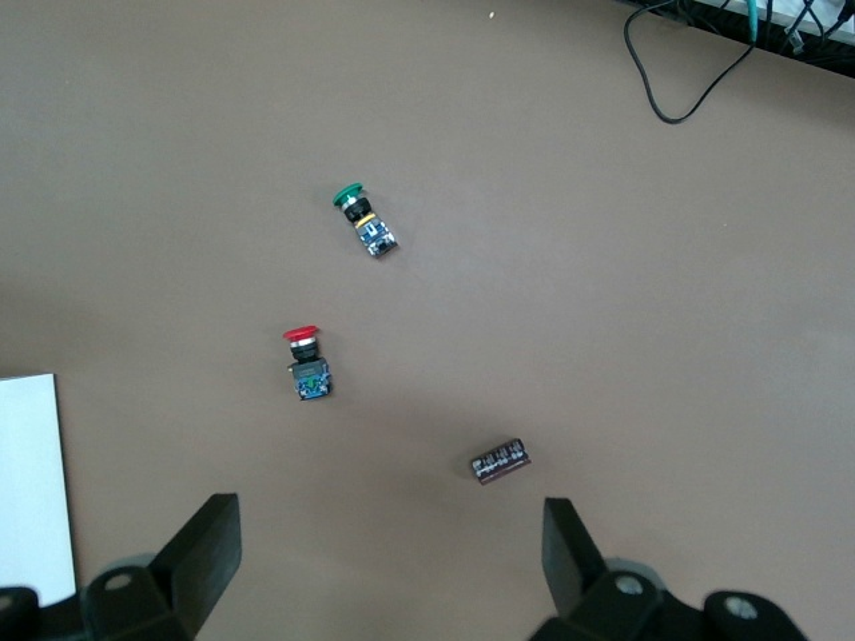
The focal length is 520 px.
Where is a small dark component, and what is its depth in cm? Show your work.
Pixel: (509, 457)
Edges: (474, 473), (524, 449)
Size in the image = √((524 - 474)² + (473 - 449)²) = 55 px
Real size ≈ 6.2 cm
Distance = focal length · real size / size in the image = 520 · 6.2 / 55 = 58.6 cm
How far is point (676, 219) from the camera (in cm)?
57.9
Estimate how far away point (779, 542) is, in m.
0.59
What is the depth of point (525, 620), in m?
0.60
